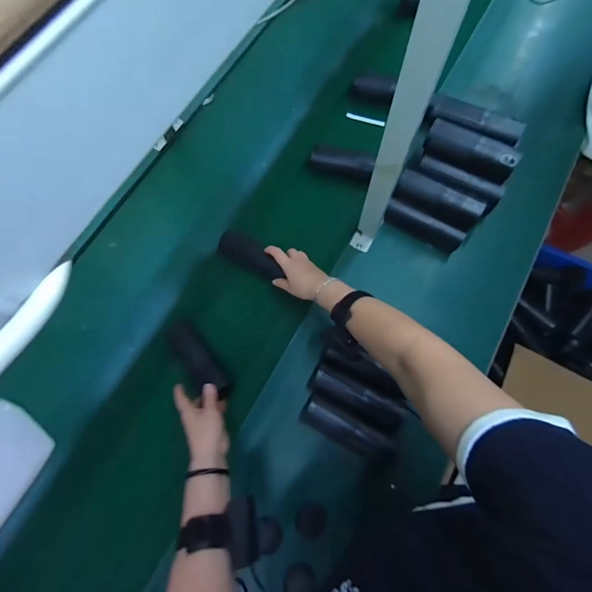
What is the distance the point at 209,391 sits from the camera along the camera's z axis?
1.766ft

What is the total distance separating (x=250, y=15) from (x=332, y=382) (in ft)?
1.711

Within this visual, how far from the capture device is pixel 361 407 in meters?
0.558

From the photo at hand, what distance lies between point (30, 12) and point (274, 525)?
665 millimetres

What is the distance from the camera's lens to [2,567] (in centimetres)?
52.0

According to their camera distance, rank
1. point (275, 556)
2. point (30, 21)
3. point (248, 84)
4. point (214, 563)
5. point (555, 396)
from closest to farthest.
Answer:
point (30, 21) → point (214, 563) → point (275, 556) → point (248, 84) → point (555, 396)

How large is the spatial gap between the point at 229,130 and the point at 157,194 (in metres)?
0.255

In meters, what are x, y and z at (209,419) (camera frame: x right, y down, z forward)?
(-0.132, 0.188, 0.497)

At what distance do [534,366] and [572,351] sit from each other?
21.8cm

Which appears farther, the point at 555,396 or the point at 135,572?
the point at 555,396

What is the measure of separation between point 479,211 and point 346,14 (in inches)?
21.99

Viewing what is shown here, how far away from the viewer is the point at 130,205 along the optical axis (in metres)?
0.773

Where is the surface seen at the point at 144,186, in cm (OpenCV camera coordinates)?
(-36.5, -26.5, 79.1)

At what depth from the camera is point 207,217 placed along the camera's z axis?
878 mm

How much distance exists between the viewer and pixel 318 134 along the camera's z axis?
82.9 cm

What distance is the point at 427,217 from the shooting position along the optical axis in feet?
2.108

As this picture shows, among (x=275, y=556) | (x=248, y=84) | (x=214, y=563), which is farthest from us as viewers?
(x=248, y=84)

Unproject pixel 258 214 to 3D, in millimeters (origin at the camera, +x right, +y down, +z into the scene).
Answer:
(-75, -164, 659)

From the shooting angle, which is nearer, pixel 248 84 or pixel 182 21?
pixel 182 21

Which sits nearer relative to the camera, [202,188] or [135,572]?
[135,572]

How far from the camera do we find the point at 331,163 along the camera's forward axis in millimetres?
664

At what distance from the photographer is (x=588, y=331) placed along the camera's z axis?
1.092 metres

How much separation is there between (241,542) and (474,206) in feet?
2.064
